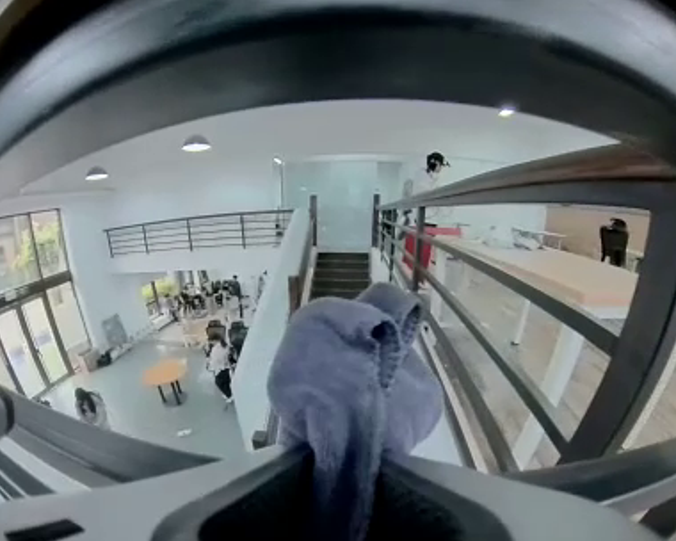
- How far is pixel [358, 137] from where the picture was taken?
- 589.6 cm
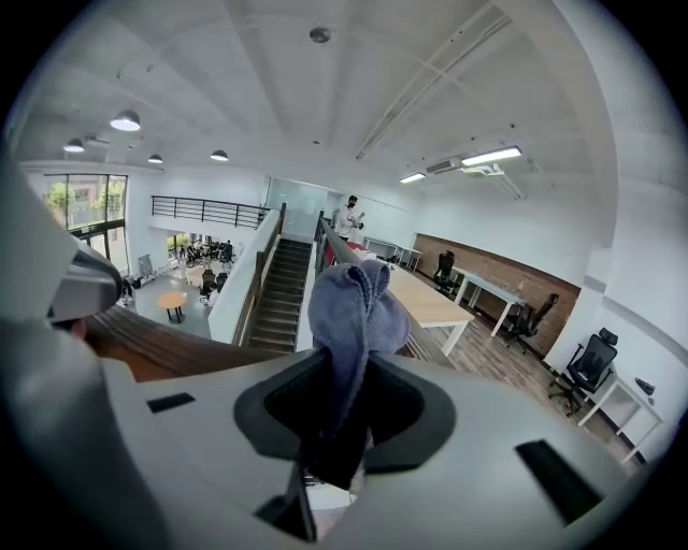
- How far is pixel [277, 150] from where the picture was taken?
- 486.4 cm
